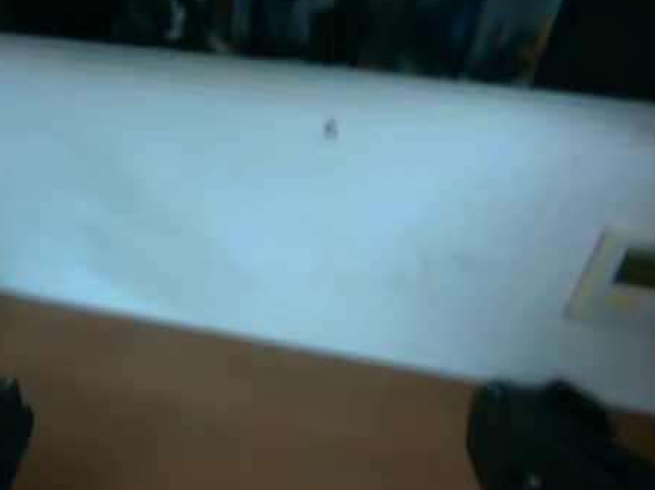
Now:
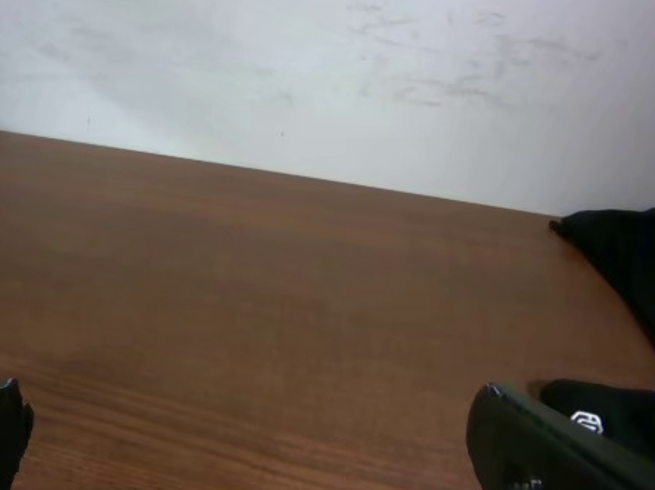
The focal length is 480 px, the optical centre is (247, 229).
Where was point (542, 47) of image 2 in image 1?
[455, 261]
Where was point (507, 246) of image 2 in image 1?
[430, 422]
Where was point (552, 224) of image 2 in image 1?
[472, 392]
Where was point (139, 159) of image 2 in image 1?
[128, 325]
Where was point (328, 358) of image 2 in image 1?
out of view
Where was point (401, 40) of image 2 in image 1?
[343, 249]
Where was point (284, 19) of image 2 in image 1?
[248, 229]
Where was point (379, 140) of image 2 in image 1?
[329, 318]
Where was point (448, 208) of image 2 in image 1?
[387, 375]
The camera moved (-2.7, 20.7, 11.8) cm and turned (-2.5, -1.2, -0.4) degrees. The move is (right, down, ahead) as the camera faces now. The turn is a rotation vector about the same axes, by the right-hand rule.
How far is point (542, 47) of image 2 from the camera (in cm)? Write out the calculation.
Match in image 1: (455, 261)
Lens distortion: small
Without the rotation = (455, 261) rotated by (2.5, 1.2, 0.4) degrees = (466, 242)
Shift in y = 242 - 47 = 195 px
Pixels from centre = 242 - 229 = 13 px
Depth = (focal length * move down - pixels from centre * move ahead) / shift = (480 * 20.7 - 13 * 11.8) / 195 = (9936 - 153.4) / 195 = 9782.6 / 195 = 50.2 cm
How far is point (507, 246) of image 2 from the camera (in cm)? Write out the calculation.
Match in image 1: (430, 422)
Lens distortion: small
Without the rotation = (430, 422) rotated by (2.5, 1.2, 0.4) degrees = (437, 401)
Shift in y = 401 - 246 = 155 px
Pixels from centre = 401 - 229 = 172 px
Depth = (focal length * move down - pixels from centre * move ahead) / shift = (480 * 20.7 - 172 * 11.8) / 155 = (9936 - 2029.6) / 155 = 7906.4 / 155 = 51.0 cm
